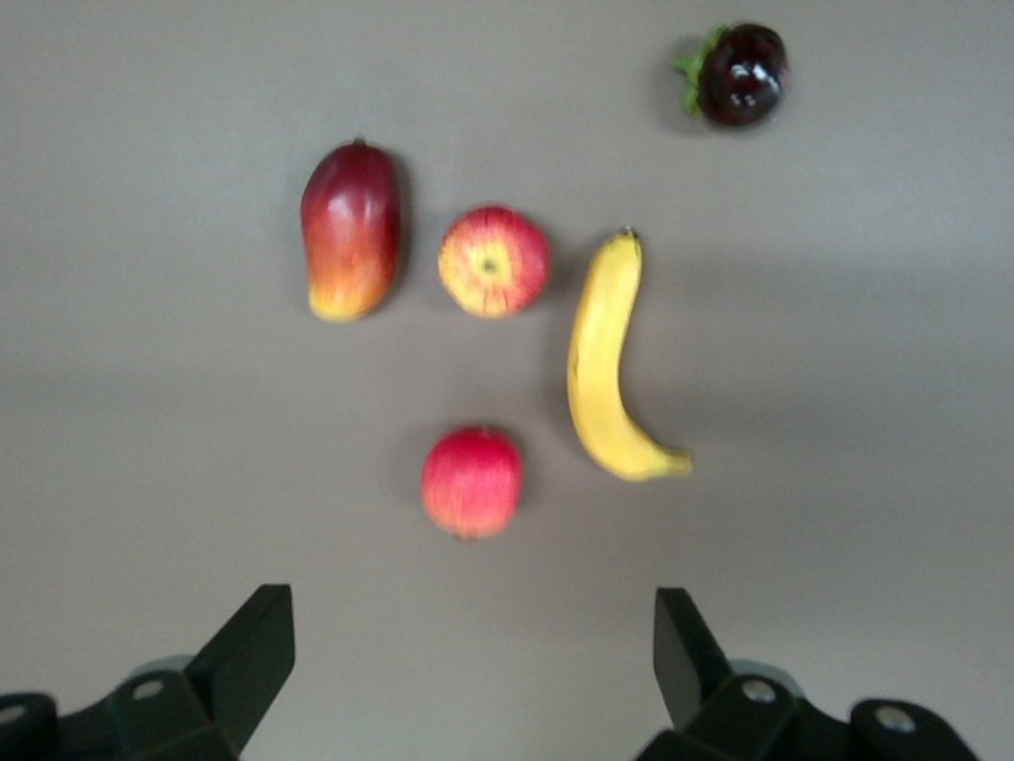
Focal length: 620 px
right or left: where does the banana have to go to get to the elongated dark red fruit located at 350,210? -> left
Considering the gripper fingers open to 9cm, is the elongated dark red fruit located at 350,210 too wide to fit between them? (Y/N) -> N
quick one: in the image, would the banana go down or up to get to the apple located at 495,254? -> up
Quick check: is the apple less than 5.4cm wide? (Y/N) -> N
